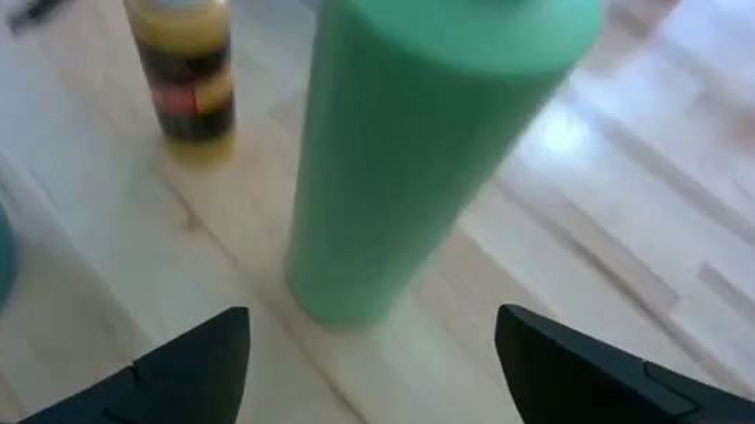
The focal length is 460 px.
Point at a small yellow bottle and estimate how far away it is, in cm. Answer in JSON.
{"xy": [181, 27], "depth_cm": 14.7}
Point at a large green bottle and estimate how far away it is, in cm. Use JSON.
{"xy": [439, 71], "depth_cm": 6.9}
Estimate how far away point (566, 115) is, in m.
0.26
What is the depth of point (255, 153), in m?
0.22
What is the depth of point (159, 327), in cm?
17.6
